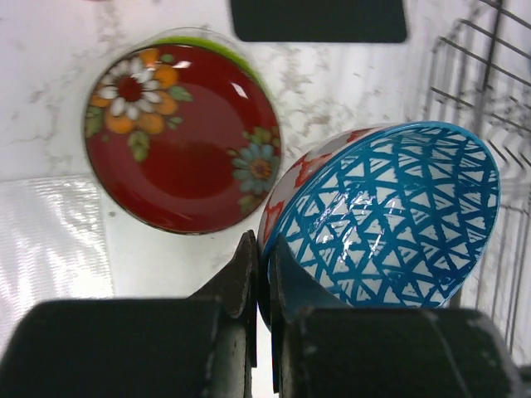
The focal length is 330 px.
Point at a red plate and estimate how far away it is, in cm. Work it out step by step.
Position in the image: (183, 140)
Edge pixels: (85, 138), (280, 138)
Span in the image = 280 - 85 = 195 px
True span ≈ 15.6 cm
Distance = focal length × true span / span in the image = 330 × 15.6 / 195 = 26.4 cm
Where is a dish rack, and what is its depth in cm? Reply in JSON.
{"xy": [479, 74], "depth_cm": 42.7}
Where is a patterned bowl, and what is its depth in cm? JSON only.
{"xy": [390, 225], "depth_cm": 17.3}
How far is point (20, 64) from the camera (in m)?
0.250
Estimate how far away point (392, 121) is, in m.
0.377
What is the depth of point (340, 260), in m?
0.172
